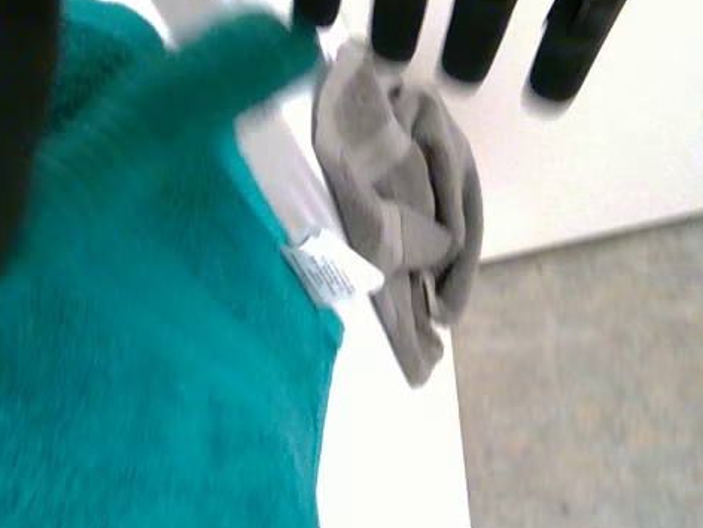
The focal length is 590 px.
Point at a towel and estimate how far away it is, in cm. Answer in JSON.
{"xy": [395, 155], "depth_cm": 50.0}
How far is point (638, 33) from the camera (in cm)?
62.4
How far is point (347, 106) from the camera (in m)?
0.466
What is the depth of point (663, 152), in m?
0.722
